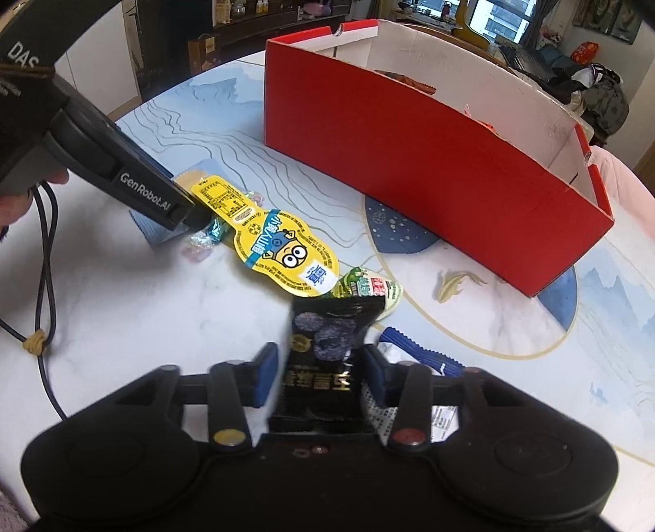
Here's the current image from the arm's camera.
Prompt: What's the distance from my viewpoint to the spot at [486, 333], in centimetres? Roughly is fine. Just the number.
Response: 20

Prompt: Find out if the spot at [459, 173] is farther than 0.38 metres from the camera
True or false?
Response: False.

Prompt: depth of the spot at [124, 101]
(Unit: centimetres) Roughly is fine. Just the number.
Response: 144

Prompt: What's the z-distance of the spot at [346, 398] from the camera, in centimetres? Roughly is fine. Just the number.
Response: 13

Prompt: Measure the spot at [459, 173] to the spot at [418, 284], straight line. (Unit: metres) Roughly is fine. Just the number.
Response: 0.08

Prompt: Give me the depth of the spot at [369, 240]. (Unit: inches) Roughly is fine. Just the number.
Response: 9

